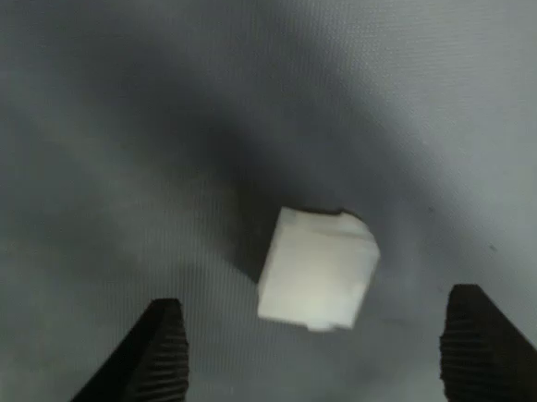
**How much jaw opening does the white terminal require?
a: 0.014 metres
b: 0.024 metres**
b

